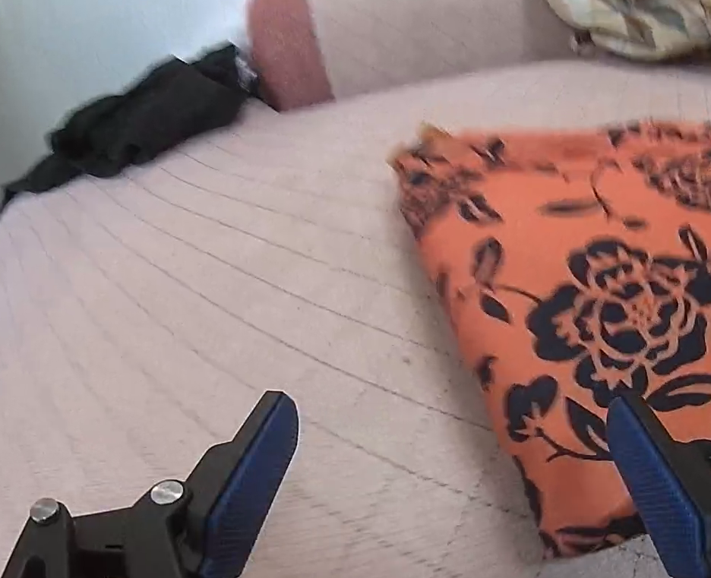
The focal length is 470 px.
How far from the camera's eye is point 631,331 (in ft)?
0.497

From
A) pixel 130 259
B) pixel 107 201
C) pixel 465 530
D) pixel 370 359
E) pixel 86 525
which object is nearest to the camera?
pixel 86 525

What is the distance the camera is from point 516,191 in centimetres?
23.6

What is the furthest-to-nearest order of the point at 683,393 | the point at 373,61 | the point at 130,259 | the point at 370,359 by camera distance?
the point at 373,61 → the point at 130,259 → the point at 370,359 → the point at 683,393

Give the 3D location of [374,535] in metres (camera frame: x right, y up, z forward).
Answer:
(0.004, -0.100, 0.172)

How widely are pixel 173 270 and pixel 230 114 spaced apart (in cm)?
30.2

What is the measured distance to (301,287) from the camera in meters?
0.309

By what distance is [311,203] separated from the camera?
393mm

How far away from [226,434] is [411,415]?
0.317 ft

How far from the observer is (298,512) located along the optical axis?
0.188 meters

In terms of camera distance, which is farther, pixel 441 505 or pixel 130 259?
pixel 130 259

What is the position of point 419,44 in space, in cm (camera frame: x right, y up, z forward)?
(7.9, 34.6, 59.4)

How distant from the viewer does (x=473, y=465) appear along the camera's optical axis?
0.186 metres

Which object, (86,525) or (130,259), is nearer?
(86,525)

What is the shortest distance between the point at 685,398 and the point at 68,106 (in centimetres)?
115.3

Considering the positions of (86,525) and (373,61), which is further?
(373,61)

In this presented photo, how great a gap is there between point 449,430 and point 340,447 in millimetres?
51

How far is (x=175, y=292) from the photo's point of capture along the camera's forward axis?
341 mm

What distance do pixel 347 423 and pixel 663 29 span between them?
59.7cm

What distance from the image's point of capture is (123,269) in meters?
0.390

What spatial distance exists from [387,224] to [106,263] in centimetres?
27.4

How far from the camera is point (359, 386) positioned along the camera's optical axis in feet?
0.772

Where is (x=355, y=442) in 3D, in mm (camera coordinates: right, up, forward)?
(-2, -71, 210)
